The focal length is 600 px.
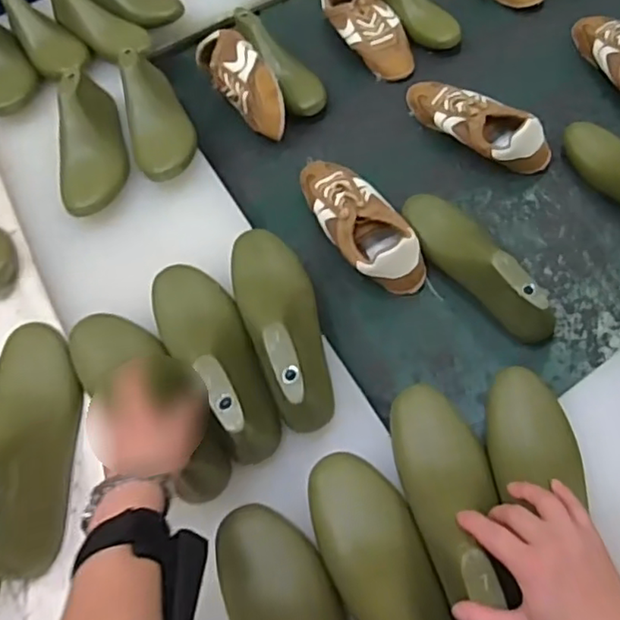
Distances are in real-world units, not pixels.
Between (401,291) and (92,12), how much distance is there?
68.4 centimetres

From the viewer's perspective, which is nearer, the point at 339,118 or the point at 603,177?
the point at 603,177

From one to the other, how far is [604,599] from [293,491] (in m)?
0.30

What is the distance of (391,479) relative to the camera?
0.60 meters

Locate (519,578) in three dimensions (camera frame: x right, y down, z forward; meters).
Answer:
(0.151, 0.185, 0.437)

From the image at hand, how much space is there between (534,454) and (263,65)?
642 mm

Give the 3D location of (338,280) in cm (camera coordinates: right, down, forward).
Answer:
(4.3, -4.2, 76.2)

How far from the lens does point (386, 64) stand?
901 millimetres

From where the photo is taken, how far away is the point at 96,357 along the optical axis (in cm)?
69.4

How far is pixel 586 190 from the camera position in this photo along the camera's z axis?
2.414 feet

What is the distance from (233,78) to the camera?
879 millimetres

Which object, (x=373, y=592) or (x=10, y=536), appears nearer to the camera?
(x=373, y=592)

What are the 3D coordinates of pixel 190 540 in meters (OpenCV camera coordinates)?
(-0.079, 0.164, 0.507)

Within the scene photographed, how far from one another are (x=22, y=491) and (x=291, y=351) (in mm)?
260

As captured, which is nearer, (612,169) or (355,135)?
(612,169)

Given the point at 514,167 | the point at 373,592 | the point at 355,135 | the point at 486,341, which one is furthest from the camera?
the point at 355,135

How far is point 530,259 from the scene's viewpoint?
28.06 inches

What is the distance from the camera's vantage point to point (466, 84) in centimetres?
88.2

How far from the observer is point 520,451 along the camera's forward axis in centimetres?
54.6

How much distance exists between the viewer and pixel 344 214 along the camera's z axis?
2.370 ft

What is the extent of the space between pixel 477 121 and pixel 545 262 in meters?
0.21

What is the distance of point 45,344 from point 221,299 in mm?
185

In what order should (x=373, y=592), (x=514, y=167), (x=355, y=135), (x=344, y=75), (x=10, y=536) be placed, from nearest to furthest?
(x=373, y=592) → (x=10, y=536) → (x=514, y=167) → (x=355, y=135) → (x=344, y=75)
